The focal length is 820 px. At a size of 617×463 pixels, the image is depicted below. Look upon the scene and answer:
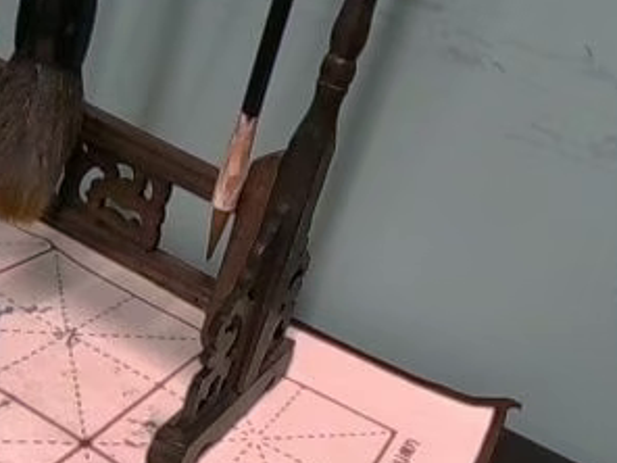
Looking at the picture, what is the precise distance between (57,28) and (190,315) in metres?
0.17

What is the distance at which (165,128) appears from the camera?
46.0 centimetres

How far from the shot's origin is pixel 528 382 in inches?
16.29

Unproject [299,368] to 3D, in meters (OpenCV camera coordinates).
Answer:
(-0.004, 0.068, 0.410)

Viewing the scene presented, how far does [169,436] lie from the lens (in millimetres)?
315

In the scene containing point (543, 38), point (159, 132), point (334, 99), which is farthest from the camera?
point (159, 132)

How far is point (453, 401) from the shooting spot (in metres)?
0.42

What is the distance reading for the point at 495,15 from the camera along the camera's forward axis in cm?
37.3

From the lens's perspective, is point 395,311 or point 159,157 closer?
point 159,157

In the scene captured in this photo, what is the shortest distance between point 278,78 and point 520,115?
12.5cm

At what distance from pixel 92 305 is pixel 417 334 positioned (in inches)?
6.45

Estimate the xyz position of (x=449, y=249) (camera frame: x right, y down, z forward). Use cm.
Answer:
(7.2, 0.9, 41.2)

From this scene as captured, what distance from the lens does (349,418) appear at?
1.264ft

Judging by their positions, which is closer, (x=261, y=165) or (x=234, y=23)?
(x=261, y=165)

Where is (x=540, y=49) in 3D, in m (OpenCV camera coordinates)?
(0.106, -0.083, 0.369)

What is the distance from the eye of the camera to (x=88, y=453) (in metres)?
0.32

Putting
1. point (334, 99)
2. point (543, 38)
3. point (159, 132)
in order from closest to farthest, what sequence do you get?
point (334, 99) < point (543, 38) < point (159, 132)

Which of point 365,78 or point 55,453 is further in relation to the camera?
point 365,78

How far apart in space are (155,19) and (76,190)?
126 mm

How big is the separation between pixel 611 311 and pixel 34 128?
269mm

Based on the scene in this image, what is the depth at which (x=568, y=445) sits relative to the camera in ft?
1.35

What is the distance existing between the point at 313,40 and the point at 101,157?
0.412ft

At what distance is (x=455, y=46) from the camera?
0.38m
